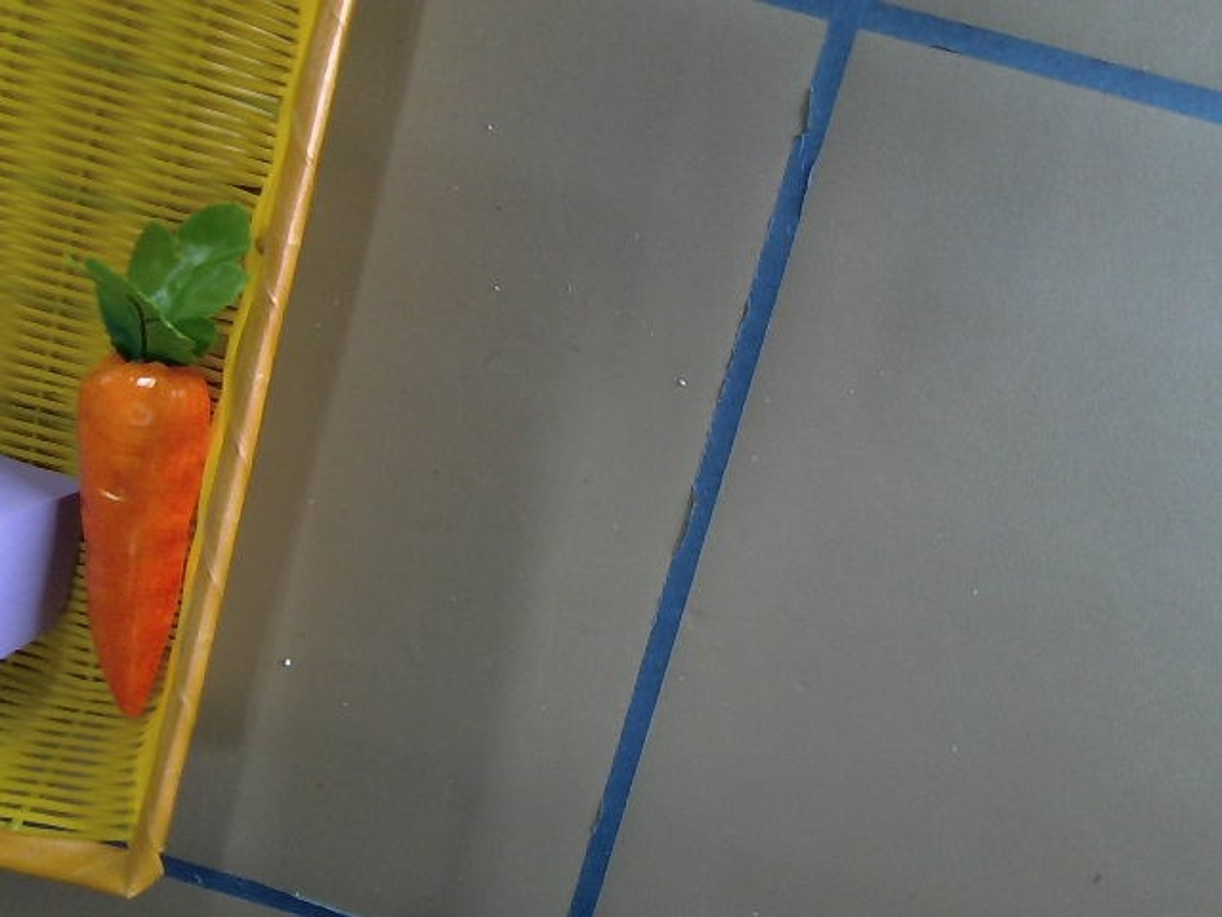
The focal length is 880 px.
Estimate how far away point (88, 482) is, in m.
0.309
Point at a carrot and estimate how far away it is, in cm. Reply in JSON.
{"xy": [142, 402], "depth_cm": 29.9}
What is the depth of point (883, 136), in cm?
31.2
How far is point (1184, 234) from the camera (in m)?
0.311
